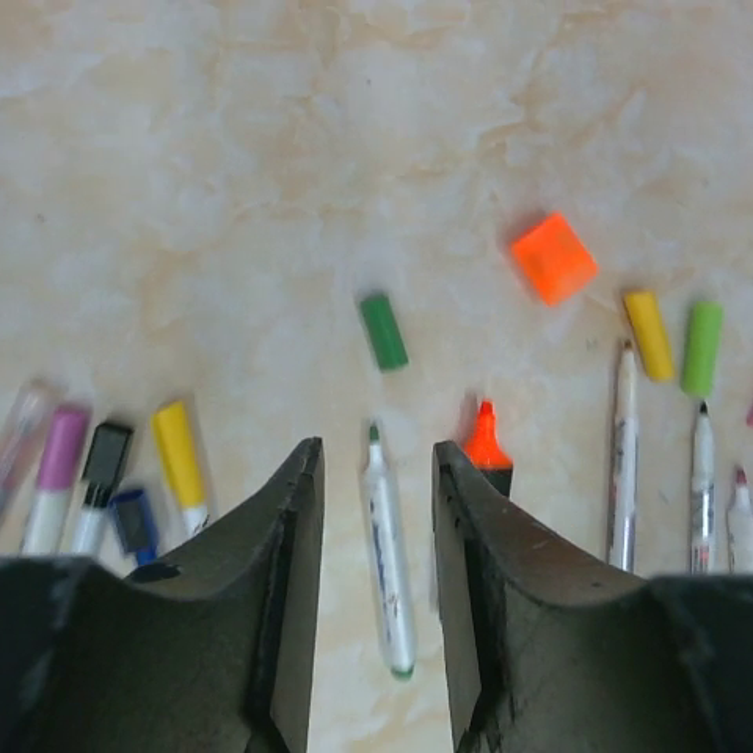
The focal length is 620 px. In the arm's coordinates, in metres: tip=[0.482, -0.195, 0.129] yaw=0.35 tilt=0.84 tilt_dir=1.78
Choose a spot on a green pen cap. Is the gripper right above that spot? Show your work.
Green pen cap: pixel (706, 314)
Where the gripper would land: (346, 411)
Error right in the picture ≈ 0.161 m
Error up in the picture ≈ 0.041 m
Picture right, in the arm's axes = (cos(yaw), sin(yaw)) = (cos(0.35), sin(0.35)) = (0.939, 0.343)
Picture up, in the arm's axes = (-sin(yaw), cos(yaw)) = (-0.343, 0.939)
Move = error right × picture right + error up × picture up = 0.161 × (0.939, 0.343) + 0.041 × (-0.343, 0.939) = (0.137, 0.094) m
Target = tip + move = (0.482, -0.195) + (0.137, 0.094) = (0.619, -0.101) m
Distance to move = √(0.137² + 0.094²) = 0.166 m
Lined up (within 0.02 m)? 0.166 ≥ 0.02, so no
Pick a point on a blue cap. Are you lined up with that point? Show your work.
Blue cap: pixel (130, 513)
Where the gripper would land: (346, 411)
Error right in the picture ≈ -0.085 m
Error up in the picture ≈ -0.037 m
Picture right, in the arm's axes = (cos(yaw), sin(yaw)) = (cos(0.35), sin(0.35)) = (0.939, 0.343)
Picture up, in the arm's axes = (-sin(yaw), cos(yaw)) = (-0.343, 0.939)
Move = error right × picture right + error up × picture up = -0.085 × (0.939, 0.343) + (-0.037) × (-0.343, 0.939) = (-0.067, -0.064) m
Target = tip + move = (0.482, -0.195) + (-0.067, -0.064) = (0.415, -0.259) m
Distance to move = √((-0.067)² + (-0.064)²) = 0.093 m
Lined up (within 0.02 m)? 0.093 ≥ 0.02, so no
